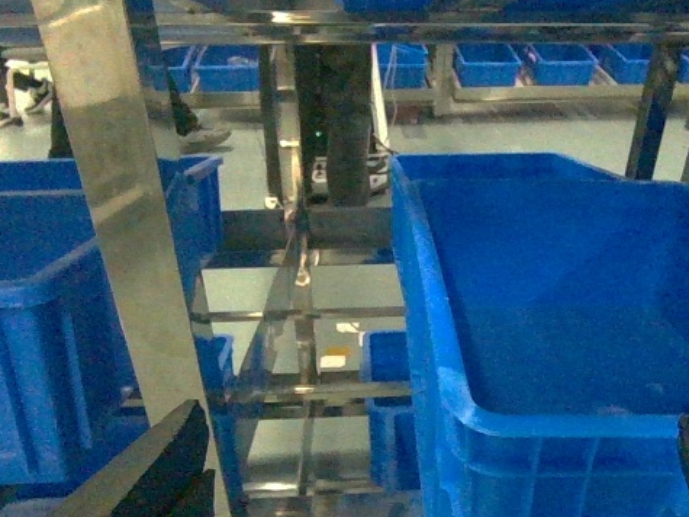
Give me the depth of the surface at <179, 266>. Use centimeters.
30.6
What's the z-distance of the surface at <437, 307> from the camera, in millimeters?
358
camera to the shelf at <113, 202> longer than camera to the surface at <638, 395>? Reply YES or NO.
NO
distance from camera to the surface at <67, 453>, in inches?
18.7
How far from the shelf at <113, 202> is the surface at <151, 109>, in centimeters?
4.8
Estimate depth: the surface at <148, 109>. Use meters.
0.269
